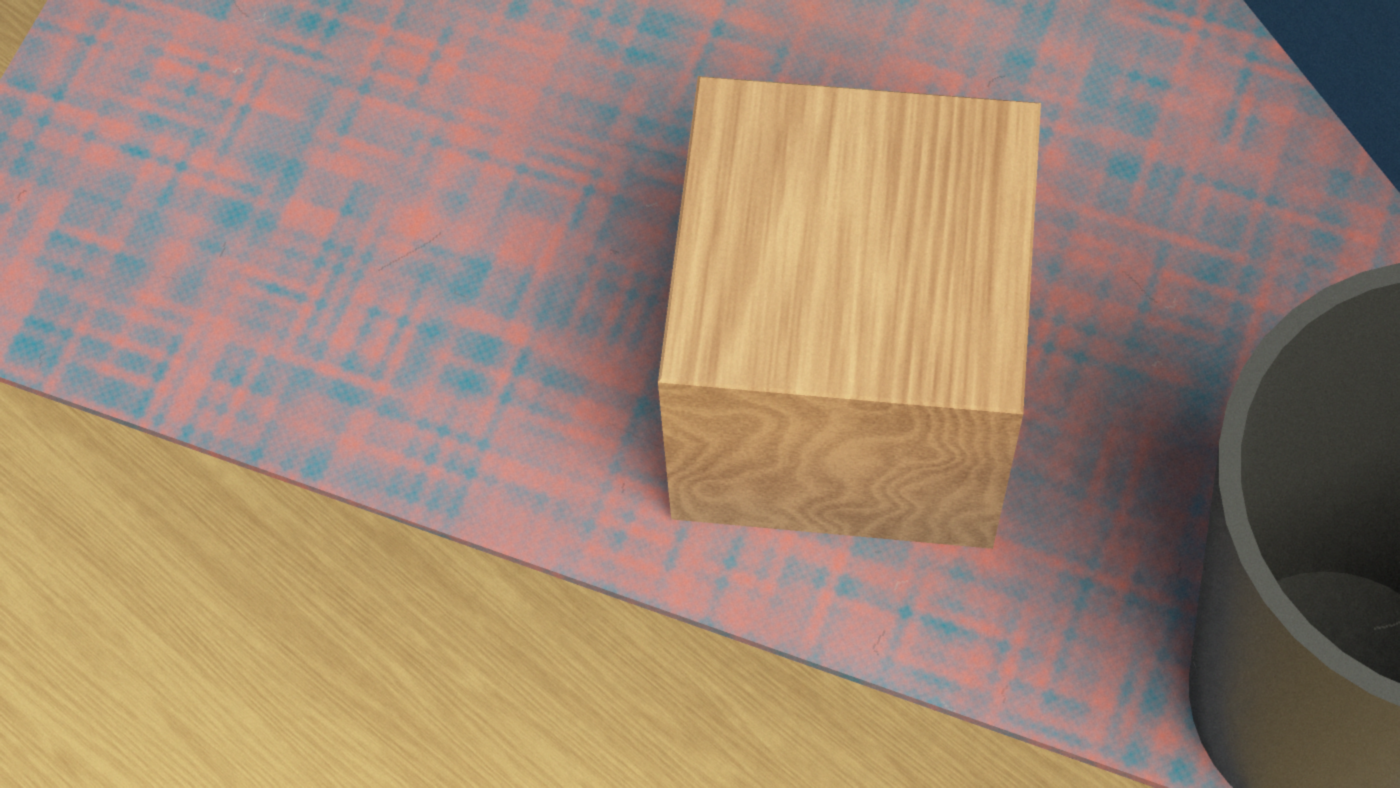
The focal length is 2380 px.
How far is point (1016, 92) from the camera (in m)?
0.46
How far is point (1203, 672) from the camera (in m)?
0.38
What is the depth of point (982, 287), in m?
0.38
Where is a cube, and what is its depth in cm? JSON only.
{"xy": [849, 310], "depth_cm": 37.8}
